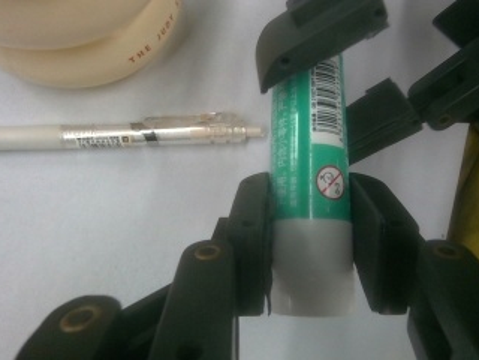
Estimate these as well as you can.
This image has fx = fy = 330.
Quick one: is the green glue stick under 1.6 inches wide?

yep

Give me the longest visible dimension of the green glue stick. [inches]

2.5

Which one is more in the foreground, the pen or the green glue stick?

green glue stick

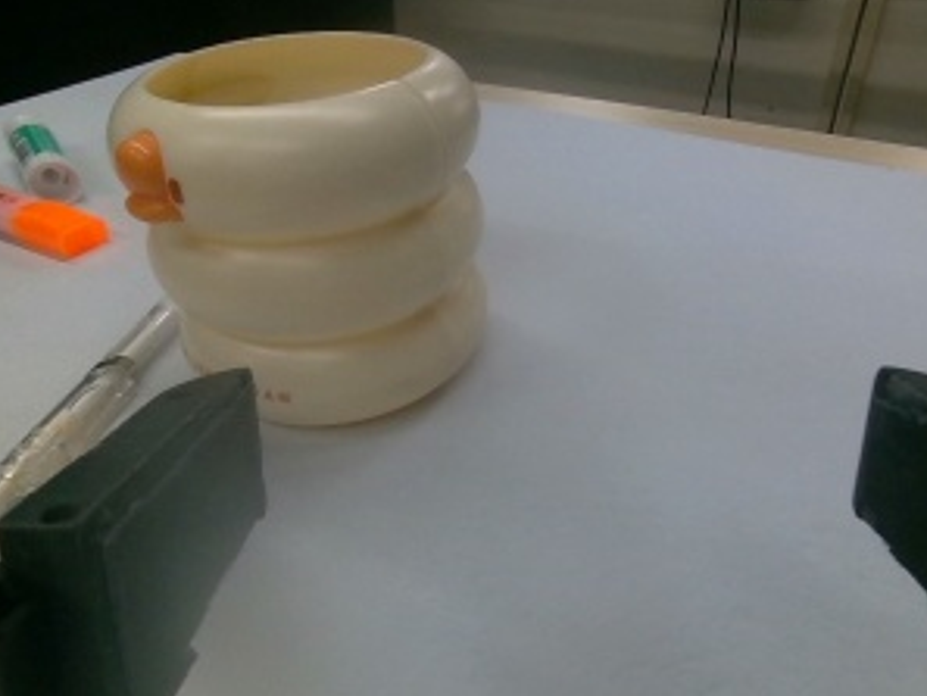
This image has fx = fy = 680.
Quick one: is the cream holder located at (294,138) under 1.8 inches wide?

nope

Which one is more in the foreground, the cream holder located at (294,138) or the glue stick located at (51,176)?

cream holder

